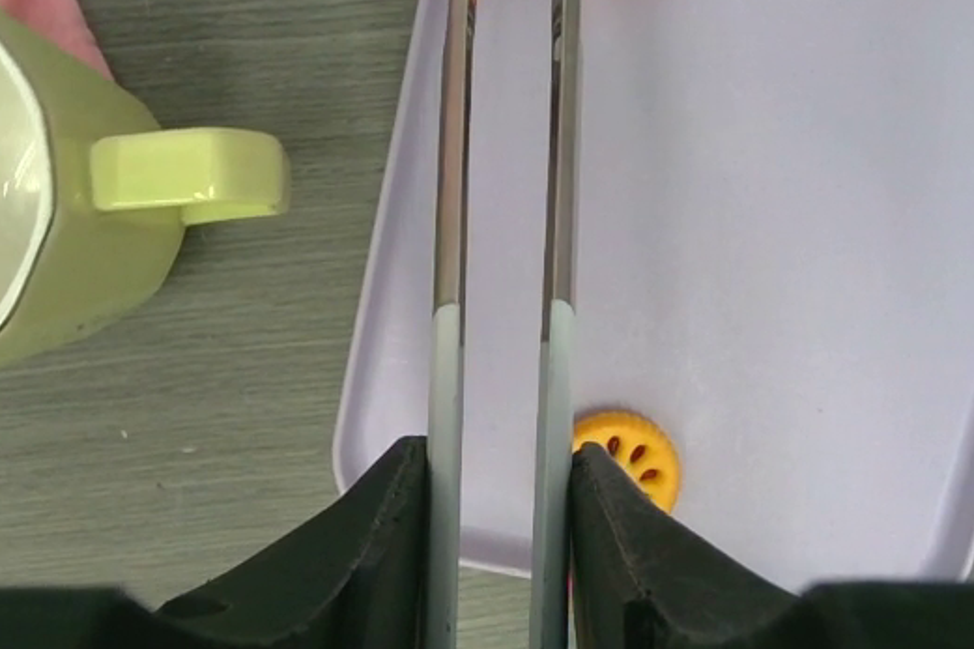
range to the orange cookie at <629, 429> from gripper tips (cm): 12.3
